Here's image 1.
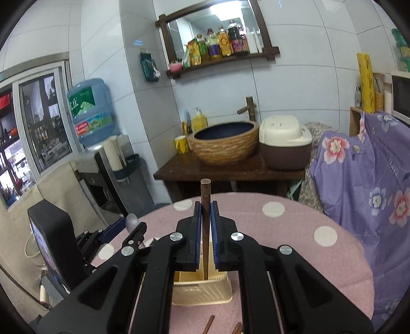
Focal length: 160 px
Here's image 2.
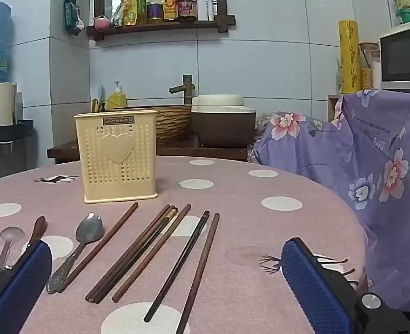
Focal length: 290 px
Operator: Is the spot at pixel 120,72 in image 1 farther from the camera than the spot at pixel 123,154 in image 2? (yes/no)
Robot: Yes.
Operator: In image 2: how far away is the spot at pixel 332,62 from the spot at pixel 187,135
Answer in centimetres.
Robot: 87.3 centimeters.
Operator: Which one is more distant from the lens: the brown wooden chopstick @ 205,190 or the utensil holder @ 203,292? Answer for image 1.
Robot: The utensil holder.
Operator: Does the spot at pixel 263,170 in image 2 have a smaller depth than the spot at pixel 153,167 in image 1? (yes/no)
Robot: Yes.
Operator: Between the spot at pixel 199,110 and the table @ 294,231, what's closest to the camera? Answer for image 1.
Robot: The table @ 294,231.
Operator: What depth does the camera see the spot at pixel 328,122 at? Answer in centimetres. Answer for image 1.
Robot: 78.7 centimeters.
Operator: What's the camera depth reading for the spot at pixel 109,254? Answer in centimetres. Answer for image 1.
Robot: 37.5 centimeters.
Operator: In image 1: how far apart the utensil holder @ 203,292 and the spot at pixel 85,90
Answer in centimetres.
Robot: 95.8 centimeters.
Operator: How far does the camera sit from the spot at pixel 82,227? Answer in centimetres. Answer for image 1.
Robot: 78.2 centimeters.
